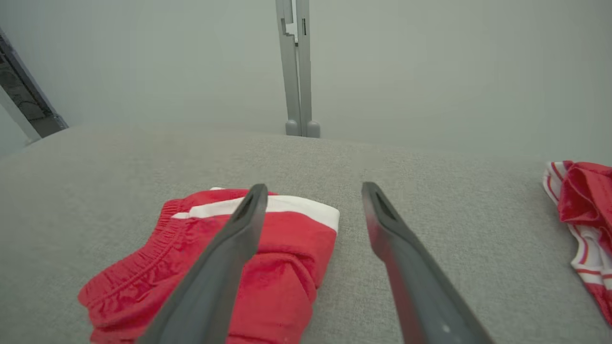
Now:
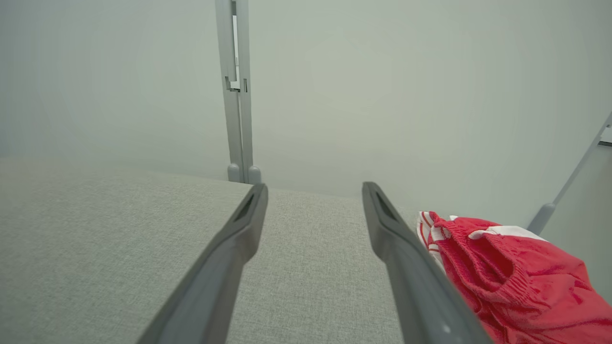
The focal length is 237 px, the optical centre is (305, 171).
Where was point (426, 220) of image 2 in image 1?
[556, 172]
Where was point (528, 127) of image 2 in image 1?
out of view
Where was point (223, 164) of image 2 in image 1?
[281, 120]
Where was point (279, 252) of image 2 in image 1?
hidden
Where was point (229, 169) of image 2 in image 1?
[287, 125]
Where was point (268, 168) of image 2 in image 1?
[328, 122]
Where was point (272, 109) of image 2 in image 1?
[334, 54]
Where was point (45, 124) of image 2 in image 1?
[105, 92]
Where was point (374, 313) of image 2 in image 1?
[522, 281]
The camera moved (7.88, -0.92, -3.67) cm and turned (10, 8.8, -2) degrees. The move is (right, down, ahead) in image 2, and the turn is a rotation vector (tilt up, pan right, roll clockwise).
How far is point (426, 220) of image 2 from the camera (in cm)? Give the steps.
Match in image 1: (556, 172)
Lens distortion: too large to triangulate
Depth: about 33.5 cm
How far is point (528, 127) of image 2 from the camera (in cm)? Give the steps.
Match in image 1: out of view, so can't triangulate
Depth: about 59.8 cm
